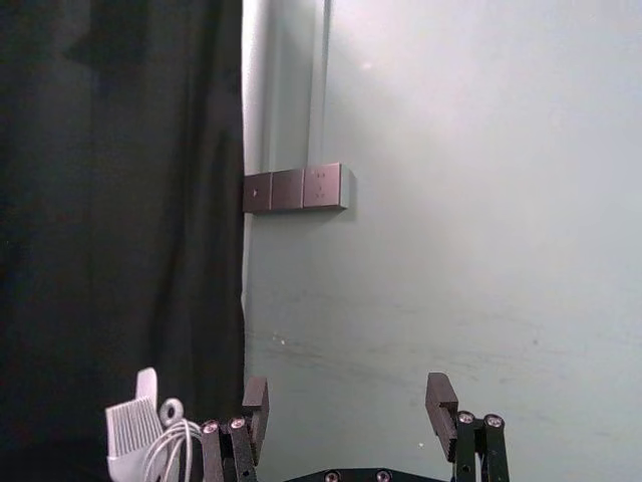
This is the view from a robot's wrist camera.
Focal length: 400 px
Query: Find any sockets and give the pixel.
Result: <289, 189>
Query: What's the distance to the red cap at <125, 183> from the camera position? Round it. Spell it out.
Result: can't see any red cap
